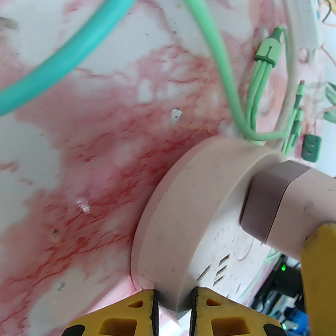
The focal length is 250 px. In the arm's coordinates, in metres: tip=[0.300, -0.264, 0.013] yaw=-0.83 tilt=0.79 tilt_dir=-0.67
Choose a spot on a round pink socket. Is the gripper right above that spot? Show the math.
Round pink socket: at (178, 223)
Where the gripper would land: (158, 290)
Offset right in the picture ≈ 0.006 m
Offset up in the picture ≈ 0.031 m
Picture right, in the arm's axes = (cos(yaw), sin(yaw)) = (cos(-0.83), sin(-0.83)) = (0.675, -0.738)
Picture up, in the arm's axes = (-sin(yaw), cos(yaw)) = (0.738, 0.675)
Move = offset right × picture right + offset up × picture up = 0.006 × (0.675, -0.738) + 0.031 × (0.738, 0.675) = (0.027, 0.016) m
Target = tip + move = (0.300, -0.264) + (0.027, 0.016) = (0.327, -0.248) m
Length of the move = √(0.027² + 0.016²) = 0.031 m
Lined up (within 0.02 m)? 0.031 ≥ 0.02, so no
